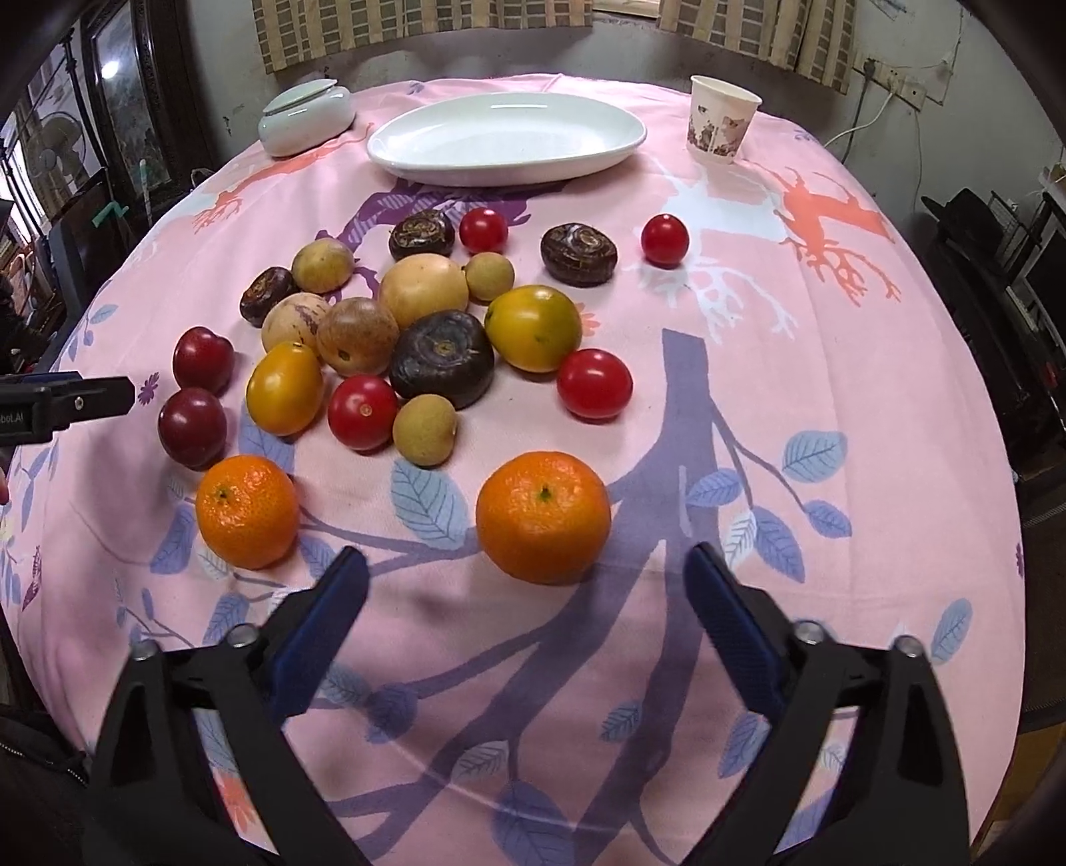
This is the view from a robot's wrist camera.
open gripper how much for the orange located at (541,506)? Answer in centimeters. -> Roughly 4.4 cm.
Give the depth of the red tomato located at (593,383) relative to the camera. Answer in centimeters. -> Roughly 16.2 cm.
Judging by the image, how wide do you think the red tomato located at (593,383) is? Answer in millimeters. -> Roughly 31 mm.
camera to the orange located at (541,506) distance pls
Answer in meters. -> Roughly 0.123 m.
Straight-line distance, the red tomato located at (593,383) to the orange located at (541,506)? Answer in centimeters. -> Roughly 6.2 cm.
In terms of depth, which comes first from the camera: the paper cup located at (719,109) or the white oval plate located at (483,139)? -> The paper cup.
